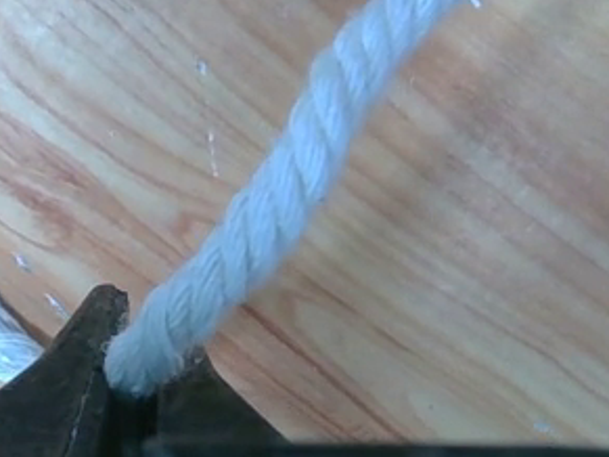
**What's the 3D distance the spot at (x=19, y=332) to the spot at (x=97, y=76) in cm? No need to be exact. Write numbers in words.**
Six centimetres.

**What depth would a depth sensor at the camera report for the spot at (x=155, y=202) in cm? No need to be exact. Write numbers in words.**
Seventeen centimetres.

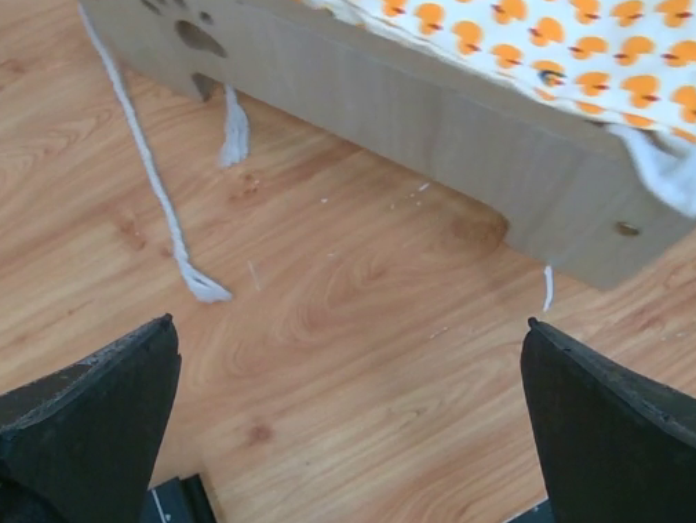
**What's the 3D distance the spot at (x=36, y=474) to the spot at (x=10, y=166) in cm? No need to be exact. Write numbers in words.**
Forty-three centimetres.

**What depth would a depth sensor at the camera report for the spot at (x=36, y=474) in cm? No need to be exact. Write numbers in words.**
Eight centimetres.

